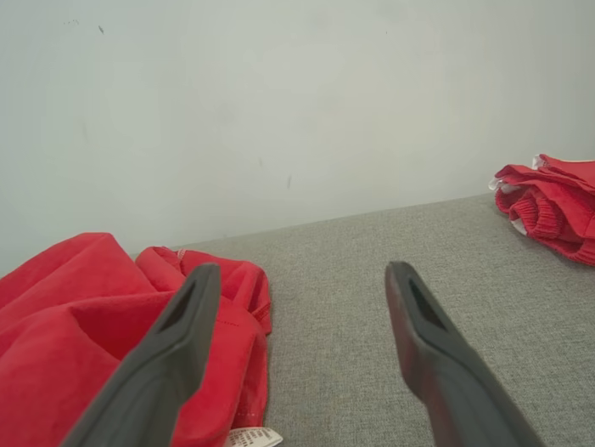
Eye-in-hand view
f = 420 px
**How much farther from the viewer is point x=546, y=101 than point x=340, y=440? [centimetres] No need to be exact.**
Approximately 29 cm.

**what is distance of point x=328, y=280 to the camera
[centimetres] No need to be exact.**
I'd estimate 31 cm.

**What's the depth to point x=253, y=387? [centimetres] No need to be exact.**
Roughly 22 cm.

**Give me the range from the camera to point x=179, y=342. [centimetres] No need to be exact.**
Close to 8 cm.

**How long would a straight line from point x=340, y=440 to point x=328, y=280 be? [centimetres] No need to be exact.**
Looks like 13 cm.

